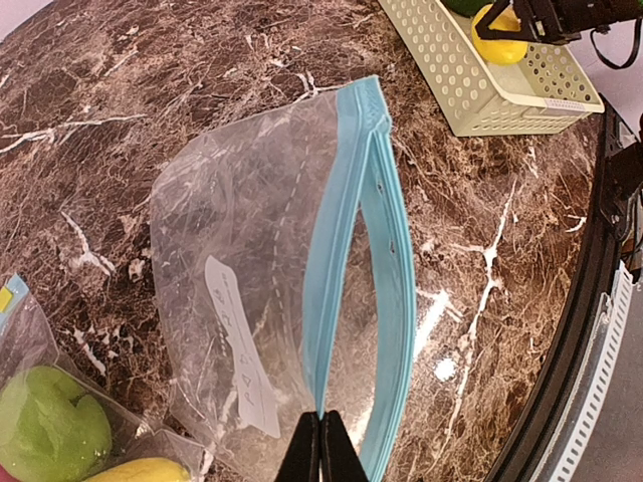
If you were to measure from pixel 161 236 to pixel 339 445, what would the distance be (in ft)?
0.669

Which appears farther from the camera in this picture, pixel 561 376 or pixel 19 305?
pixel 561 376

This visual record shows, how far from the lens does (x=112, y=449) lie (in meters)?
0.157

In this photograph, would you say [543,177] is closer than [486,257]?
No

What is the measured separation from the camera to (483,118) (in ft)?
0.908

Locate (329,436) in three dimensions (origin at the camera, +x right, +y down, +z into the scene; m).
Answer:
(0.004, 0.047, 0.075)

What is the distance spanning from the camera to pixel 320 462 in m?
0.072

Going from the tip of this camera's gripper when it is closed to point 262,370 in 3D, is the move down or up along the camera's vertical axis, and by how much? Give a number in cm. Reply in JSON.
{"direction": "down", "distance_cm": 2.8}

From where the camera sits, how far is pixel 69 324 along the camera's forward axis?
20.0cm

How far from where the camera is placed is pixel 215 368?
0.672 ft

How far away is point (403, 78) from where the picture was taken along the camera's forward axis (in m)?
0.323

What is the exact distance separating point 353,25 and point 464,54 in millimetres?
144

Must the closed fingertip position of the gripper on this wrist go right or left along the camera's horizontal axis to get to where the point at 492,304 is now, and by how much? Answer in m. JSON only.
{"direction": "right", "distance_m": 0.154}

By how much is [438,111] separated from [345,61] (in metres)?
0.107

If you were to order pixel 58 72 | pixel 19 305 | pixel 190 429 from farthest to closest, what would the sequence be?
1. pixel 58 72
2. pixel 190 429
3. pixel 19 305

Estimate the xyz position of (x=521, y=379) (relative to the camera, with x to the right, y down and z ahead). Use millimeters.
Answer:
(188, 123, 255)

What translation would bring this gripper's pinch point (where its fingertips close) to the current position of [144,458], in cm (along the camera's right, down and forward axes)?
(-9.8, 6.9, 6.1)

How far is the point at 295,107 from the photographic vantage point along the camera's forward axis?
0.285m

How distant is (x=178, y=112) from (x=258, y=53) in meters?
0.101

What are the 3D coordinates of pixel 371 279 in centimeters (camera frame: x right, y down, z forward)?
(4.3, 2.8, 25.3)

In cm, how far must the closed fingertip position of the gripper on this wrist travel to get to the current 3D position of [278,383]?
12.4

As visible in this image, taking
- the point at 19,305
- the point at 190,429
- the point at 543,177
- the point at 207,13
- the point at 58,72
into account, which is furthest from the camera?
the point at 543,177

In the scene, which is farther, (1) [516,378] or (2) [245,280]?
(1) [516,378]

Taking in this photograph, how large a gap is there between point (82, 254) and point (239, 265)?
12.1 centimetres

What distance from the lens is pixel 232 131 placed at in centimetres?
26.7

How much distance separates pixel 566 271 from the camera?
29.8 cm

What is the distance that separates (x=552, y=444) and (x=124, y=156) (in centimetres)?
47.0
